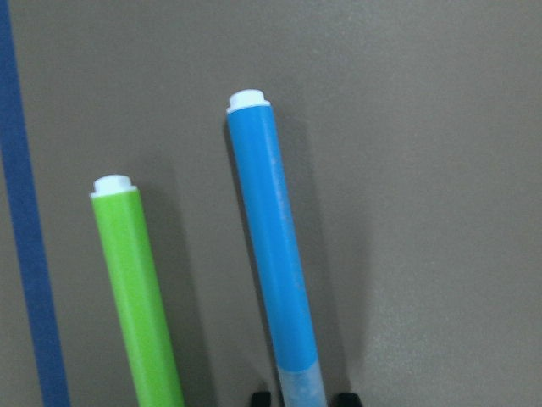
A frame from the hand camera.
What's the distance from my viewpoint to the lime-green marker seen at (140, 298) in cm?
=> 13 cm
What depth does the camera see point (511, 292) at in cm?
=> 15 cm
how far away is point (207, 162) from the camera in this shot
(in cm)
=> 14 cm
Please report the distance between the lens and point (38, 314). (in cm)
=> 14 cm
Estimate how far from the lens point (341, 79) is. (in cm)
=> 14 cm
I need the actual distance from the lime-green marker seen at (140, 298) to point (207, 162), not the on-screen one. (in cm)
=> 5 cm
